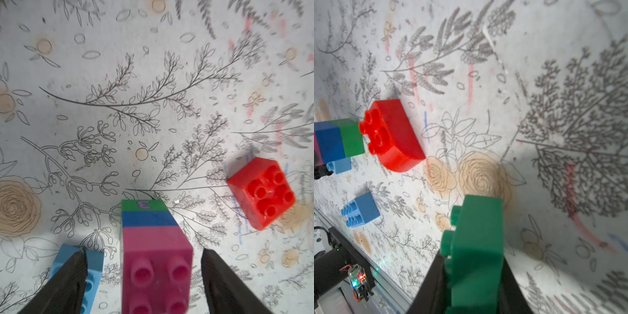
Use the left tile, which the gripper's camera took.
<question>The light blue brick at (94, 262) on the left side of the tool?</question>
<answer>yes</answer>
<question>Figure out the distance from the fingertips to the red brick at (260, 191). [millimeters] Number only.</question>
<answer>93</answer>
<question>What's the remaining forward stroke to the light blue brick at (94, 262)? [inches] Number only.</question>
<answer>0.6</answer>
